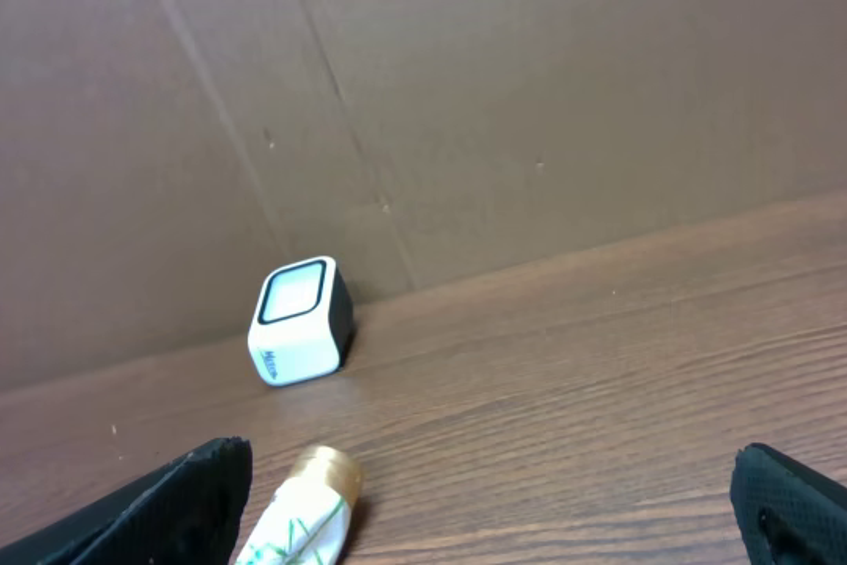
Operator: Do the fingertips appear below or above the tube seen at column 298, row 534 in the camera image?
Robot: above
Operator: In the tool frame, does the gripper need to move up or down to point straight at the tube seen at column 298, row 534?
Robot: down
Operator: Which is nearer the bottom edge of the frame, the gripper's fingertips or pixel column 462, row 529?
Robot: pixel column 462, row 529
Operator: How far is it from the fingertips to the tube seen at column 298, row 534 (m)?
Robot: ~0.244 metres
